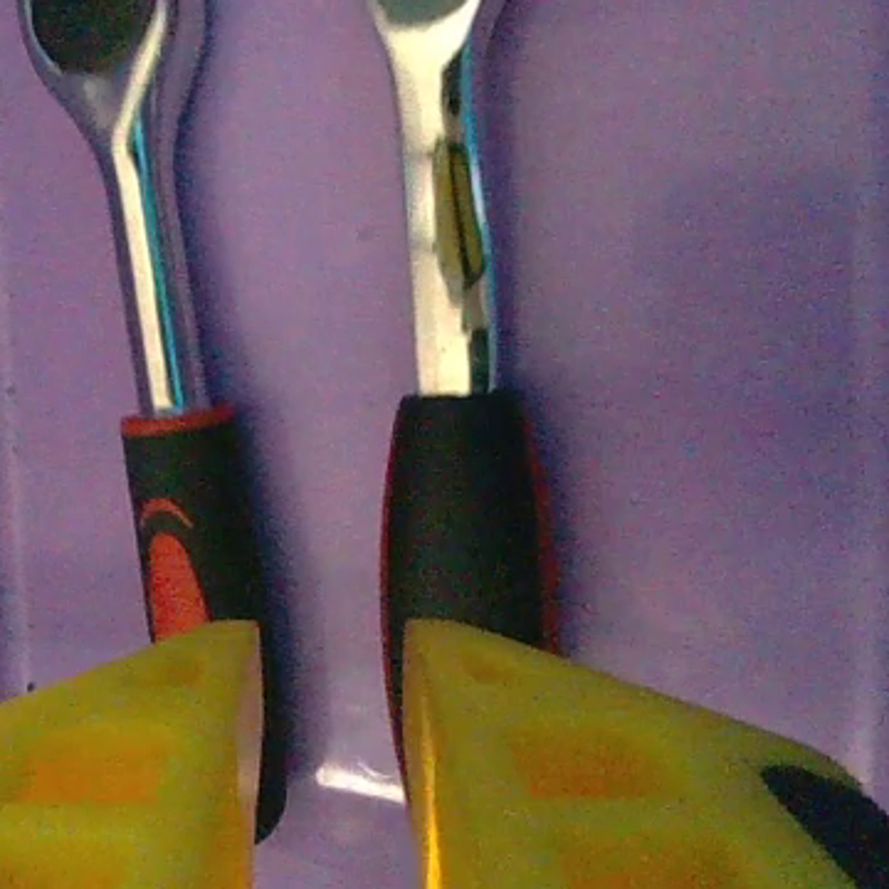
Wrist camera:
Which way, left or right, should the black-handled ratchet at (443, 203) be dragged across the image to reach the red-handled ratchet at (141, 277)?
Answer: left
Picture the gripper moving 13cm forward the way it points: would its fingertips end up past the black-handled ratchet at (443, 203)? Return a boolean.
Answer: true
